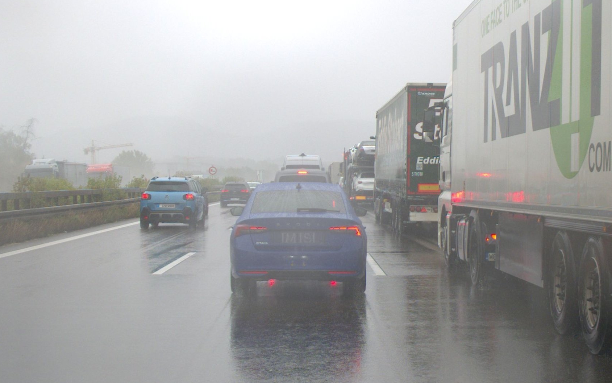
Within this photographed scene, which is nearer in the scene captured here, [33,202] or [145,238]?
[33,202]

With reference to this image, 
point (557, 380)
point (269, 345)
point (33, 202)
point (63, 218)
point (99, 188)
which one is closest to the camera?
point (557, 380)

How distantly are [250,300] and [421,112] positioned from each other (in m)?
16.4

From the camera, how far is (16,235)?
29806mm

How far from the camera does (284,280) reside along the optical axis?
14968 millimetres

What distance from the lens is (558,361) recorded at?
6.16m

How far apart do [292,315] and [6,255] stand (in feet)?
36.1

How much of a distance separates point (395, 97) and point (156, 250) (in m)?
9.90

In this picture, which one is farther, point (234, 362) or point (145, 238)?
point (145, 238)

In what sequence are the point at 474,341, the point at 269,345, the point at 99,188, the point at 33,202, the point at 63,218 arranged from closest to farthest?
the point at 269,345, the point at 474,341, the point at 33,202, the point at 63,218, the point at 99,188

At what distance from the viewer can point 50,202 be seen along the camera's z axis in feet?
110

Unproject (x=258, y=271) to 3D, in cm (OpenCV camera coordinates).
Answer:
(-57, 95, 1491)

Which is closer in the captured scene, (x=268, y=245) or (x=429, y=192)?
(x=268, y=245)

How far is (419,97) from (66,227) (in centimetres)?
1091

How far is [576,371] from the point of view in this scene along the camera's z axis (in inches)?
244

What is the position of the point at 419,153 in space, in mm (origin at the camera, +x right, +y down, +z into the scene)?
(2827, -932, 30779)

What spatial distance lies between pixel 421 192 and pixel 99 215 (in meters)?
12.9

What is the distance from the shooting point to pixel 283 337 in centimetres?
1478

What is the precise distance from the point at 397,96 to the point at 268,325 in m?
16.9

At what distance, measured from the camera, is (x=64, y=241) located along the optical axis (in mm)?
29534

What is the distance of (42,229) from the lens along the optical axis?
3178cm

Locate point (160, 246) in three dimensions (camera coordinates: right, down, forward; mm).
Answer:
(-4341, 1625, 37180)

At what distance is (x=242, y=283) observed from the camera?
15.0m
